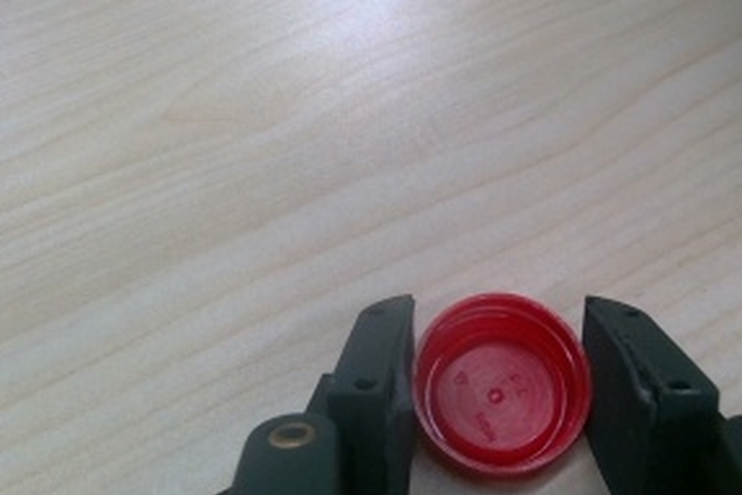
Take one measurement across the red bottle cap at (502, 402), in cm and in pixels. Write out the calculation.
True size ≈ 3.1 cm
Edges: (502, 295), (502, 475)
Apparent size = 475 − 295 = 180 px
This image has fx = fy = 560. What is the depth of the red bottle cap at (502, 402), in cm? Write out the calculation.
Distance from the camera = focal length × true size ÷ apparent size = 560 × 3.1 ÷ 180 = 9.6 cm
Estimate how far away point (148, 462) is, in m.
0.10
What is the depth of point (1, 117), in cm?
14.0
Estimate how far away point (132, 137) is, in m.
0.14
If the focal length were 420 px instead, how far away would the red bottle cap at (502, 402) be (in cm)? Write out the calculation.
Distance from the camera = focal length × true size ÷ apparent size = 420 × 3.1 ÷ 180 = 7.2 cm
